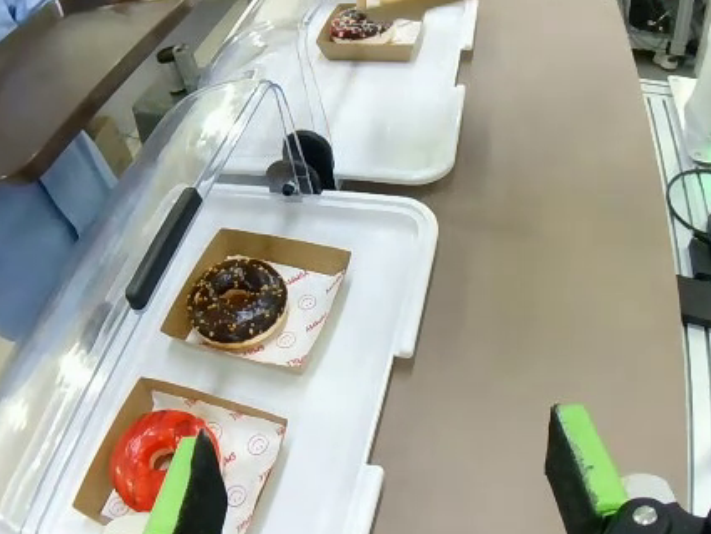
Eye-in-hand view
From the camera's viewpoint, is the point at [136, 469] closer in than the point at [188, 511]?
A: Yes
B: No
B
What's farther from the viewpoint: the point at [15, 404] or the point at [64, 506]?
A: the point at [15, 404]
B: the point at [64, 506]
B
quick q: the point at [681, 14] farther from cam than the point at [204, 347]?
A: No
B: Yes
B
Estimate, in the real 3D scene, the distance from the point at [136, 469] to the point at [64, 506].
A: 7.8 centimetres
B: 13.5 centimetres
A
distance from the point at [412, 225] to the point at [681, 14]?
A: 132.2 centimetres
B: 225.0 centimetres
B
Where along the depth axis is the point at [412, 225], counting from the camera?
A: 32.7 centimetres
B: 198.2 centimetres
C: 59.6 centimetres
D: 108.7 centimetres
C
